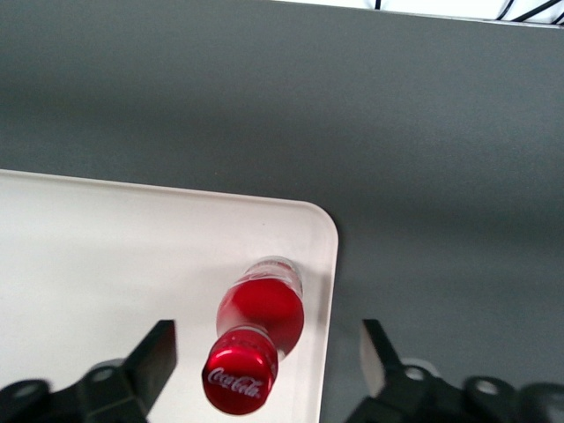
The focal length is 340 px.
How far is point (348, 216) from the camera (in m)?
0.315
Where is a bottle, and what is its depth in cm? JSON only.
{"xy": [248, 348], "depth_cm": 13.2}
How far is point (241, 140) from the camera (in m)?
0.318
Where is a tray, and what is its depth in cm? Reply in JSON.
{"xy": [104, 259], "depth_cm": 31.4}
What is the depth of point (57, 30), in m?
0.322
